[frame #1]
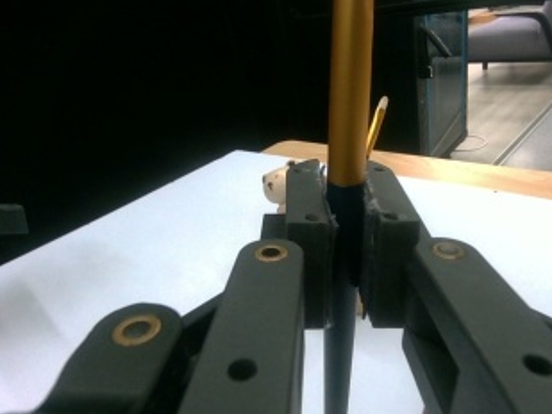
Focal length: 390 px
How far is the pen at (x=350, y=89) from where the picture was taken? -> I'd say 0.084 meters.
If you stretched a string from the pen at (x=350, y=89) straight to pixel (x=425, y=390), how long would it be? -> Just about 0.062 meters.
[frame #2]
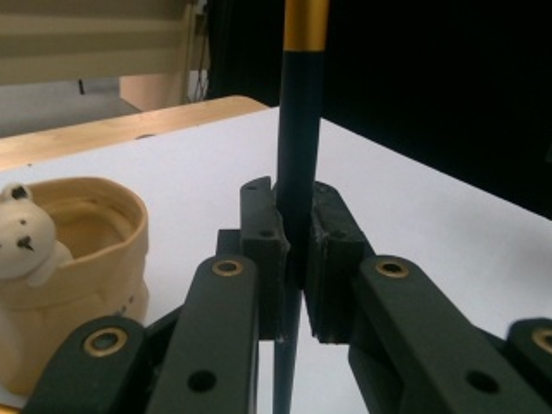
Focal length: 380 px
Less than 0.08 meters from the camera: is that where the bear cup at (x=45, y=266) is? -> no
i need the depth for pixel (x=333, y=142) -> Looks like 0.509 meters.
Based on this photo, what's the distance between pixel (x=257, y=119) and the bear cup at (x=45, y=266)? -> Close to 0.416 meters.
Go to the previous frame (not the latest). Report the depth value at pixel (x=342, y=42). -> 0.082 meters, roughly.
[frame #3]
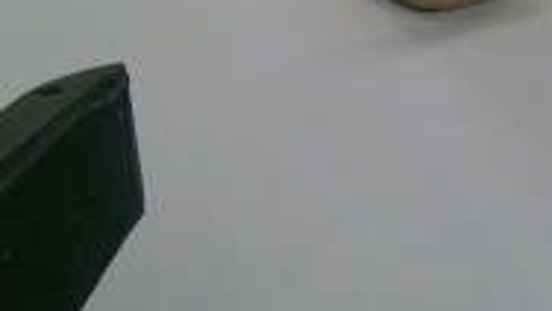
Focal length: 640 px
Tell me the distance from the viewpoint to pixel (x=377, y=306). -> About 0.176 meters from the camera.
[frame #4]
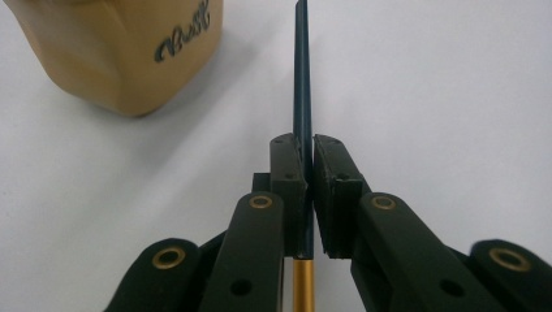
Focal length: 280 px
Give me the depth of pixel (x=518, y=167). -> 0.142 meters from the camera.
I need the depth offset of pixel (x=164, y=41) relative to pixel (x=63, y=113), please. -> Roughly -0.026 meters.
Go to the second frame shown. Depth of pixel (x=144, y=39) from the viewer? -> 1.600 meters from the camera.
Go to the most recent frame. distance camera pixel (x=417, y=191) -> It's about 0.132 meters away.
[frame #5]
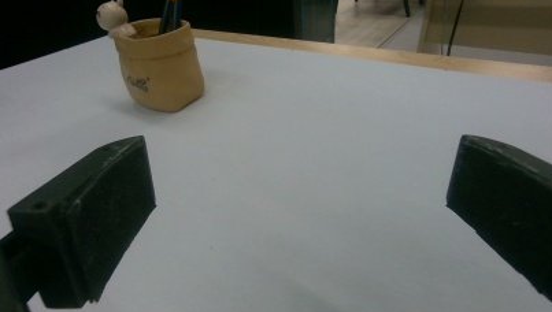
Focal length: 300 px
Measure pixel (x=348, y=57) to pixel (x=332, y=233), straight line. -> Somewhere around 0.285 meters.
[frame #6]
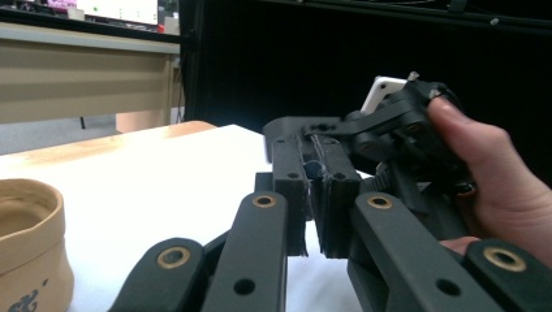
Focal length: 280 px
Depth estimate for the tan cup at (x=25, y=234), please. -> Its depth is about 0.139 meters.
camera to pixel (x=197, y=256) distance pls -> Estimated at 0.059 meters.
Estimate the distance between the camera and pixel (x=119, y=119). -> Maybe 2.151 meters.
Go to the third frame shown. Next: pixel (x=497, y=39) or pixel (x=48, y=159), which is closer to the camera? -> Looks like pixel (x=48, y=159).
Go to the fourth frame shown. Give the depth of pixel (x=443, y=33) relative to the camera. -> 0.169 meters from the camera.
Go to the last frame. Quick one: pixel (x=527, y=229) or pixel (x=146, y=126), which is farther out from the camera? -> Pixel (x=146, y=126) is farther.
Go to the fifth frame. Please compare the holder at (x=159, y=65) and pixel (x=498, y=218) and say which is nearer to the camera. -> Pixel (x=498, y=218) sits closer.
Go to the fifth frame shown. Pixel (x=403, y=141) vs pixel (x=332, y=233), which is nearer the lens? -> Pixel (x=332, y=233), by the look of it.
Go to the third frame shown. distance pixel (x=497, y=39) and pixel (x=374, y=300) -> I'd say 0.158 meters.
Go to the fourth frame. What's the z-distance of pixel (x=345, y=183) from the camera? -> I'd estimate 0.077 meters.
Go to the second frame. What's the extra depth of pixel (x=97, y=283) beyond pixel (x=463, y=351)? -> Pixel (x=97, y=283) is farther by 0.099 meters.
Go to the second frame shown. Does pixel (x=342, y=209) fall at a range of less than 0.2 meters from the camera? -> yes
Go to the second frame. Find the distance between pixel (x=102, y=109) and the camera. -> About 2.029 meters from the camera.
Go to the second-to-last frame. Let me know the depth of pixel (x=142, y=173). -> About 0.079 meters.
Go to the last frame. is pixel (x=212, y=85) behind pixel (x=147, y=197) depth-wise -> yes
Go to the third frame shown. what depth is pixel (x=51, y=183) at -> That's 0.075 meters.
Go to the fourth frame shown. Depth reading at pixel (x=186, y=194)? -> The camera is 0.122 meters from pixel (x=186, y=194).
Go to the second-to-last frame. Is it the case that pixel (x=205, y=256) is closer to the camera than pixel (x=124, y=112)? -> yes
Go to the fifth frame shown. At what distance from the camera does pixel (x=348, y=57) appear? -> I'd say 0.392 meters.
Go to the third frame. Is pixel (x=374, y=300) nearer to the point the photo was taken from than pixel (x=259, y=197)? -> yes
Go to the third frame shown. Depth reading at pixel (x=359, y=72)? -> Roughly 0.257 meters from the viewpoint.
